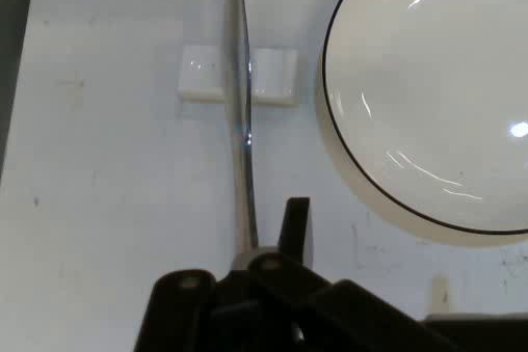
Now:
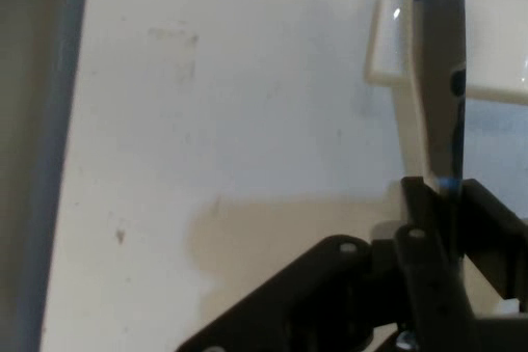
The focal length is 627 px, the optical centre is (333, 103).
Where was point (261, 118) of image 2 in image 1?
[120, 125]
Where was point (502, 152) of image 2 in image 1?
[252, 131]
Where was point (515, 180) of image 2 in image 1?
[259, 145]
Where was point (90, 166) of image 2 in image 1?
[19, 161]
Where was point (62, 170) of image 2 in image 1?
[2, 166]
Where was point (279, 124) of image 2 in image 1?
[130, 127]
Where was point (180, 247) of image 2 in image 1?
[72, 203]
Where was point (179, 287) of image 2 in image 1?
[71, 226]
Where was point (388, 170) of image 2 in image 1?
[192, 147]
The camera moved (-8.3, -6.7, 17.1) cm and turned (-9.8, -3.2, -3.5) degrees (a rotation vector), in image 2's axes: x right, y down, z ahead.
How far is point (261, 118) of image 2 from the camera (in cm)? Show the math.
In image 1: (120, 125)
Lens distortion: small
With the camera's turn undone = (120, 125) rotated by (9.8, 3.2, 3.5) degrees = (159, 6)
Shift in y = 6 - 118 = -112 px
Pixels from centre = 6 - 103 = -97 px
Depth = (focal length * move down - pixels from centre * move ahead) / shift = (627 * (-6.7) - (-97) * 17.1) / (-112) = (-4200.9 - (-1658.7)) / (-112) = -2542.2 / (-112) = 22.7 cm
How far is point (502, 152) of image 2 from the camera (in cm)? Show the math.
In image 1: (252, 131)
Lens distortion: small
With the camera's turn undone = (252, 131) rotated by (9.8, 3.2, 3.5) degrees = (289, 20)
Shift in x = 289 - 502 = -213 px
Pixels from centre = 289 - 333 = -44 px
Depth = (focal length * move right - pixels from centre * move ahead) / shift = (627 * (-8.3) - (-44) * 17.1) / (-213) = (-5204.1 - (-752.4)) / (-213) = -4451.7 / (-213) = 20.9 cm
